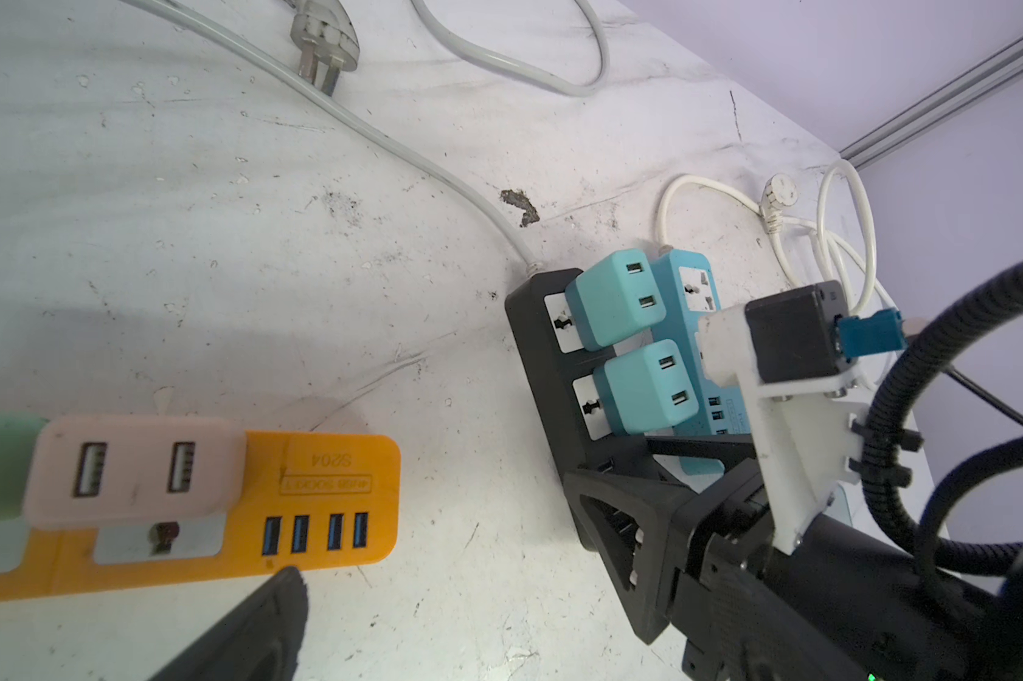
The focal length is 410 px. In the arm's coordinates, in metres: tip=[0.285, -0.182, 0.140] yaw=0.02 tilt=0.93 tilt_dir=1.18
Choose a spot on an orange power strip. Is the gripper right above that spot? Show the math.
Orange power strip: pixel (322, 481)
Spot straight below the gripper: (391, 560)
Gap right in the image ≈ -0.036 m
Gap up in the image ≈ 0.031 m
Image right, in the arm's axes = (cos(yaw), sin(yaw)) = (cos(0.02), sin(0.02)) = (1.000, 0.020)
Image up, in the arm's axes = (-sin(yaw), cos(yaw)) = (-0.020, 1.000)
Move = gap right × image right + gap up × image up = -0.036 × (1.000, 0.020) + 0.031 × (-0.020, 1.000) = (-0.037, 0.030) m
Target = tip + move = (0.285, -0.182) + (-0.037, 0.030) = (0.248, -0.152) m
Length of the move = √((-0.037)² + 0.030²) = 0.048 m
Lined up (within 0.02 m)? 0.048 ≥ 0.02, so no
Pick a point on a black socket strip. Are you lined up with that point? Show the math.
Black socket strip: pixel (542, 353)
Spot straight below the gripper: (391, 560)
Gap right in the image ≈ 0.071 m
Gap up in the image ≈ 0.102 m
Image right, in the arm's axes = (cos(yaw), sin(yaw)) = (cos(0.02), sin(0.02)) = (1.000, 0.020)
Image up, in the arm's axes = (-sin(yaw), cos(yaw)) = (-0.020, 1.000)
Move = gap right × image right + gap up × image up = 0.071 × (1.000, 0.020) + 0.102 × (-0.020, 1.000) = (0.069, 0.103) m
Target = tip + move = (0.285, -0.182) + (0.069, 0.103) = (0.354, -0.079) m
Length of the move = √(0.069² + 0.103²) = 0.124 m
Lined up (within 0.02 m)? 0.124 ≥ 0.02, so no
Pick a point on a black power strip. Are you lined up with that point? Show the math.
Black power strip: pixel (527, 310)
Spot straight below the gripper: (391, 560)
Gap right in the image ≈ 0.059 m
Gap up in the image ≈ 0.124 m
Image right, in the arm's axes = (cos(yaw), sin(yaw)) = (cos(0.02), sin(0.02)) = (1.000, 0.020)
Image up, in the arm's axes = (-sin(yaw), cos(yaw)) = (-0.020, 1.000)
Move = gap right × image right + gap up × image up = 0.059 × (1.000, 0.020) + 0.124 × (-0.020, 1.000) = (0.057, 0.125) m
Target = tip + move = (0.285, -0.182) + (0.057, 0.125) = (0.342, -0.057) m
Length of the move = √(0.057² + 0.125²) = 0.137 m
Lined up (within 0.02 m)? 0.137 ≥ 0.02, so no
